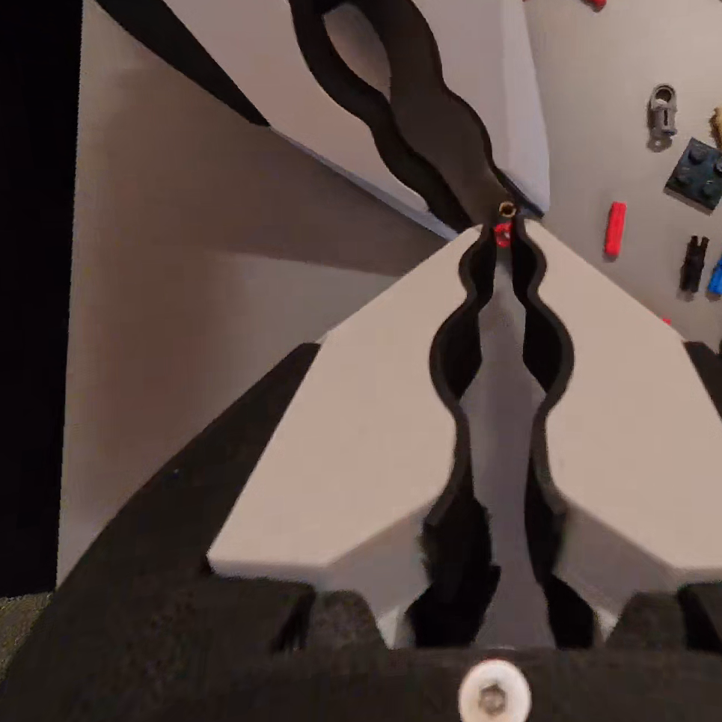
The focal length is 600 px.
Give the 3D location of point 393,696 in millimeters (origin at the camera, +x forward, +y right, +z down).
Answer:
(54, 4, 27)

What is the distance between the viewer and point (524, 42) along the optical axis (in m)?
0.126

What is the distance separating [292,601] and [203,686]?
11mm

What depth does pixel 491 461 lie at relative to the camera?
0.178 metres

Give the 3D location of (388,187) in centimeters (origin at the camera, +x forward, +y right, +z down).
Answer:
(15.6, 0.8, -4.6)

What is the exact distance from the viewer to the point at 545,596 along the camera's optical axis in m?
0.172

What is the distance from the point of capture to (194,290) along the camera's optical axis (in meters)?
0.210

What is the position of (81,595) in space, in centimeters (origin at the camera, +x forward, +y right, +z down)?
(7.2, -2.6, 2.3)

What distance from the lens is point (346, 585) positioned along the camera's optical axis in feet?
0.225

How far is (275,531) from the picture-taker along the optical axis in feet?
0.241

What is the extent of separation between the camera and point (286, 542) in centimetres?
7.2

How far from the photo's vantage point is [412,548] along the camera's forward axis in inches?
2.84

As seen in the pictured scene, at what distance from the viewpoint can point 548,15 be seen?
170 millimetres
